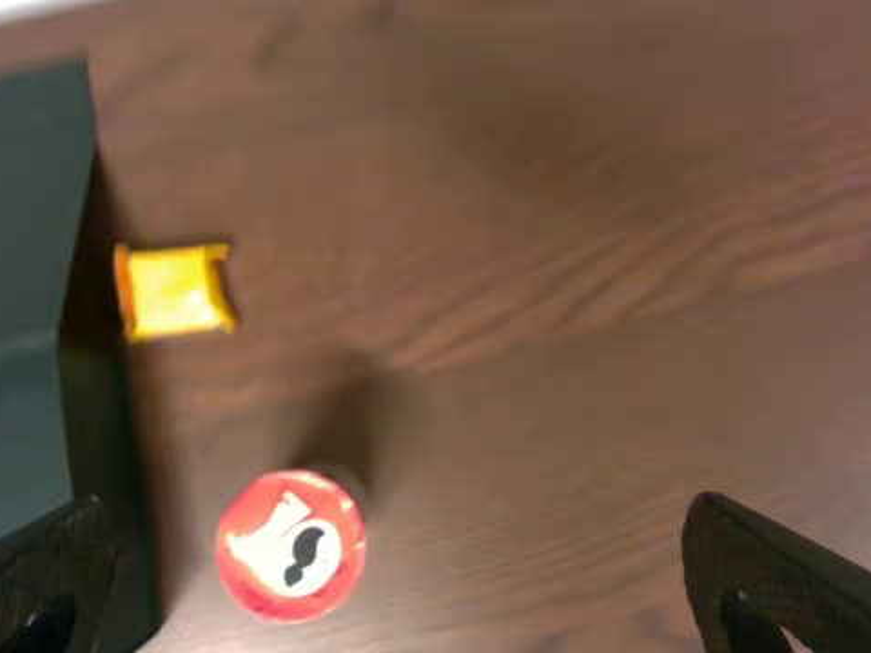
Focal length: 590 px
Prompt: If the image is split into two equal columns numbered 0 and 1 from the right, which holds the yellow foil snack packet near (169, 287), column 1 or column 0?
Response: Column 1.

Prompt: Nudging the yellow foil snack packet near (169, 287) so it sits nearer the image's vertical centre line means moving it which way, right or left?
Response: Right.

